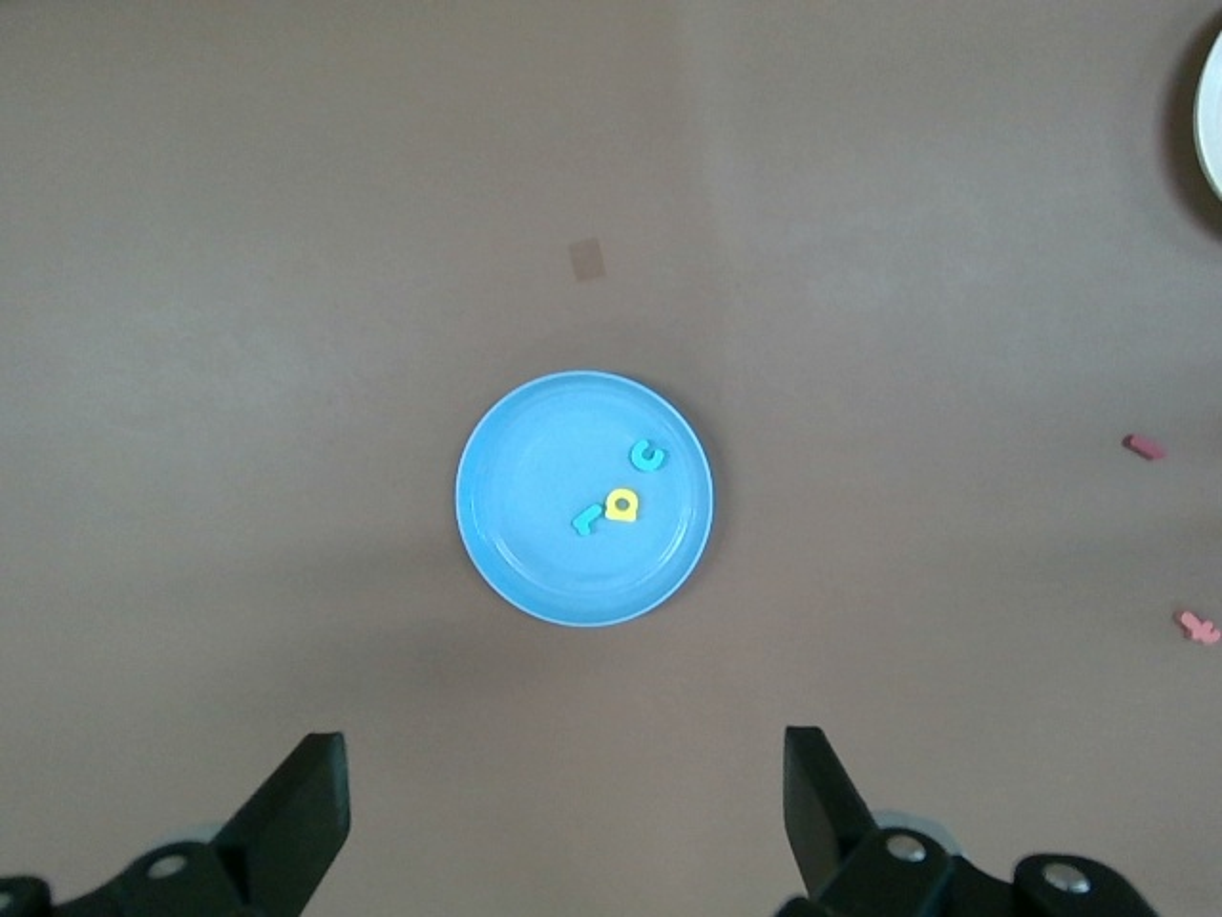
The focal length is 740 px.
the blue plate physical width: 19.6 centimeters
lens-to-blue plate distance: 58.2 centimeters
